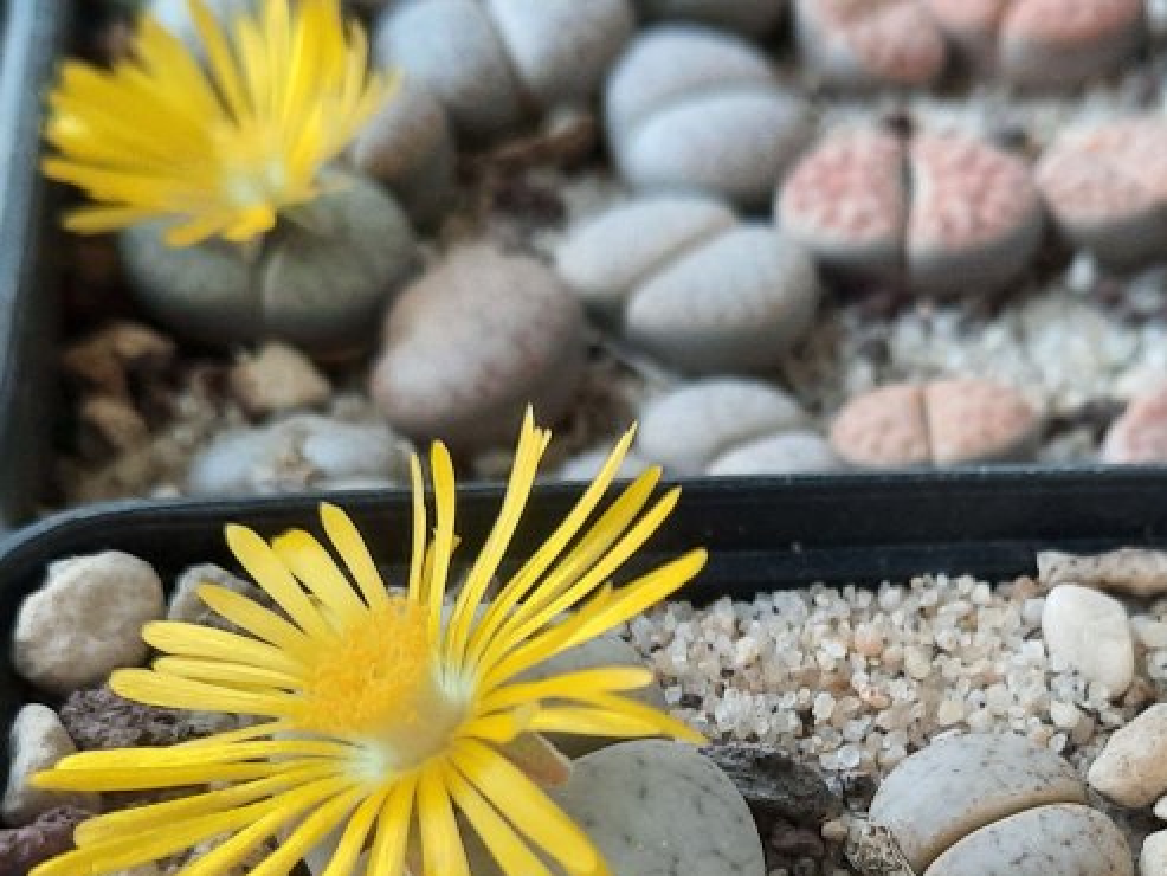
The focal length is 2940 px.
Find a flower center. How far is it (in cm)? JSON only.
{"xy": [382, 687], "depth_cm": 17.1}
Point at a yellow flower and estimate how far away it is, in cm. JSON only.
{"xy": [377, 737], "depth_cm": 17.2}
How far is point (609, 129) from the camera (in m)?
0.298
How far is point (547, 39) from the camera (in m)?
0.295
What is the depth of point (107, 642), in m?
0.204
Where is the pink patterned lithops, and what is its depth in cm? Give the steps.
Pixel: (914, 209)
Endpoints: (777, 192), (1042, 228)
Span in pixels = √((1042 - 777)² + (228 - 192)²) = 267 px
Actual span ≈ 2.6 cm
Depth = focal length · actual span / span in pixels = 2940 · 2.6 / 267 = 28.6 cm
